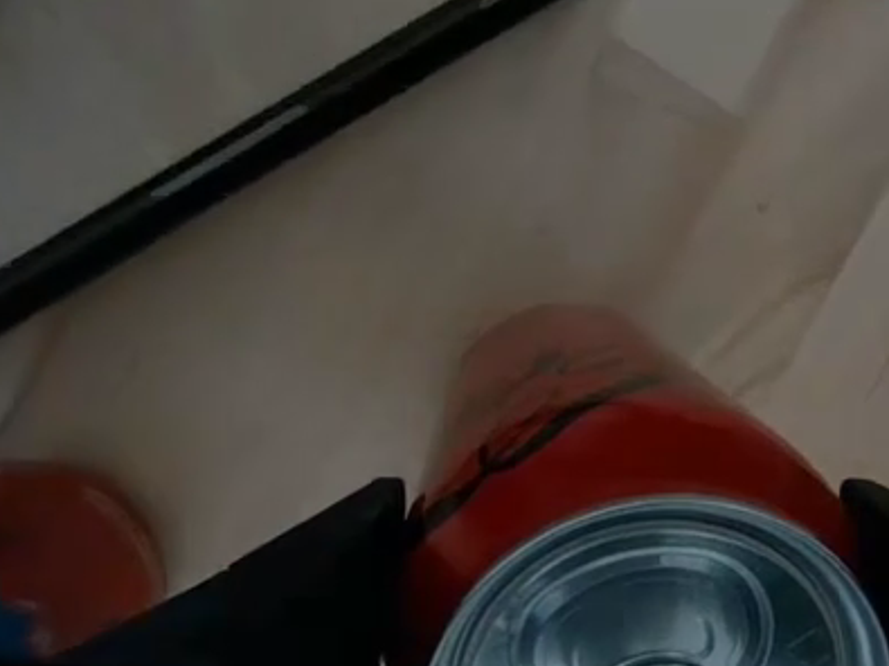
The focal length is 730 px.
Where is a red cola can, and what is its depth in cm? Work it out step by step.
Pixel: (633, 610)
Opposite edges: (415, 546), (851, 546)
Size in the image = 851 - 415 = 436 px
Physical size ≈ 5.5 cm
Depth = focal length * physical size / size in the image = 730 * 5.5 / 436 = 9.2 cm
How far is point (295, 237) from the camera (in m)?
0.187
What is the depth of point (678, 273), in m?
0.206
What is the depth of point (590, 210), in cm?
19.8
